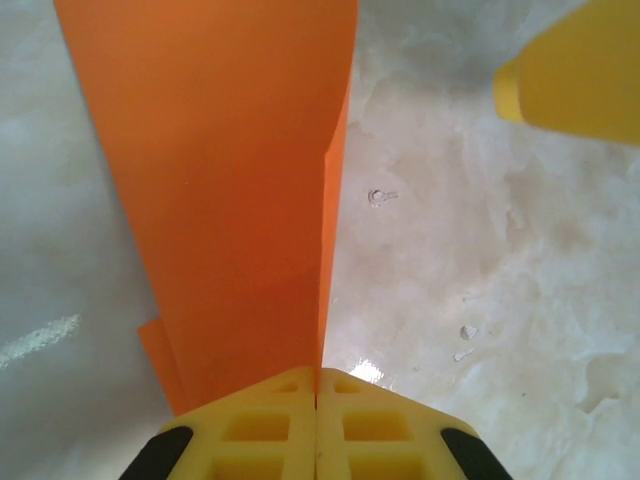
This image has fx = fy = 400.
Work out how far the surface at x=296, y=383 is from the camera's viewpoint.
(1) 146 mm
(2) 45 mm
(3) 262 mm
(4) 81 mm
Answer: (4)
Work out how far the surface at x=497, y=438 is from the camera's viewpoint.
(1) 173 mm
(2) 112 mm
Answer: (1)
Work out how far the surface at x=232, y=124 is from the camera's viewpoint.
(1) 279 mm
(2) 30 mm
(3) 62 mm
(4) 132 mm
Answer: (4)
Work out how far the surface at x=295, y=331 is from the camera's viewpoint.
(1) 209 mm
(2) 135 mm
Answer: (2)
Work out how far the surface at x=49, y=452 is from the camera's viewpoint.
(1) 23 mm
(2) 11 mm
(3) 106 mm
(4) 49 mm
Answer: (3)
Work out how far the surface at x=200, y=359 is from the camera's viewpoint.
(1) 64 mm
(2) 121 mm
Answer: (2)
